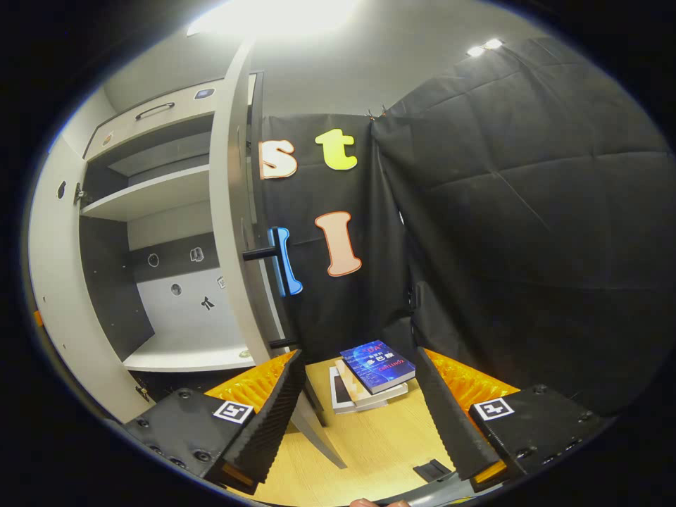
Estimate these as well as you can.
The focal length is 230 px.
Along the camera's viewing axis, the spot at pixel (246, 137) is 351 millimeters out.
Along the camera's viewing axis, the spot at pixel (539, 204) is 393 millimeters out.
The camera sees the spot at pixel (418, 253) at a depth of 997 millimeters.
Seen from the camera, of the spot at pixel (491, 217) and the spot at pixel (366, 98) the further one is the spot at pixel (366, 98).
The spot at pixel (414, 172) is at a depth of 847 millimeters.
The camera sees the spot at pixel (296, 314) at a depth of 912 millimeters.
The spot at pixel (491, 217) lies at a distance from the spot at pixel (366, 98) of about 1152 millimeters.
